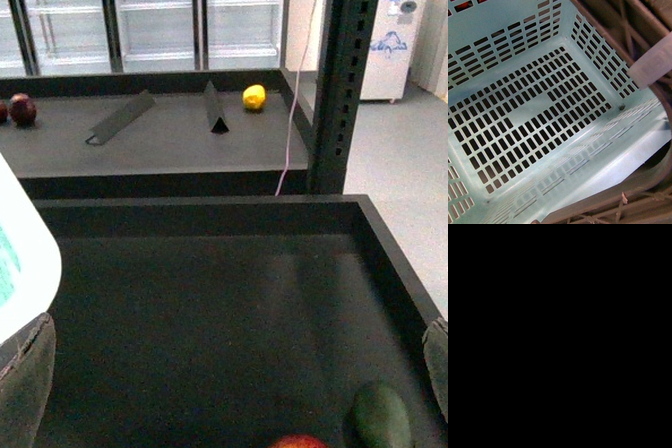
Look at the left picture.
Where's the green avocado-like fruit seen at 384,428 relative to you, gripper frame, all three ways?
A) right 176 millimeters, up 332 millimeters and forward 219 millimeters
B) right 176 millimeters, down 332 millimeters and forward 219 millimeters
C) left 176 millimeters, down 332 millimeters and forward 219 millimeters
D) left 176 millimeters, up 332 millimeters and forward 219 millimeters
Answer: B
